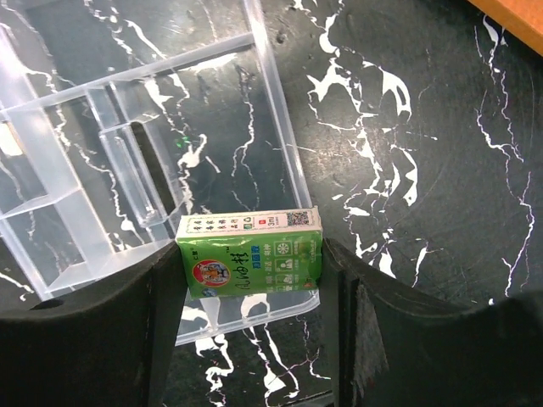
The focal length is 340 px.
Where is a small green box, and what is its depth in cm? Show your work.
Pixel: (243, 253)
Opposite edges: (183, 257), (320, 248)
Size in the image = √((320 − 183)² + (257 − 248)²) = 137 px
Physical size ≈ 5.4 cm
Distance = focal length × physical size / size in the image = 340 × 5.4 / 137 = 13.4 cm
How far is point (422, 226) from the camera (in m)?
0.21
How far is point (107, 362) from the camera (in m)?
0.07
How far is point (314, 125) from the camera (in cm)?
18.1
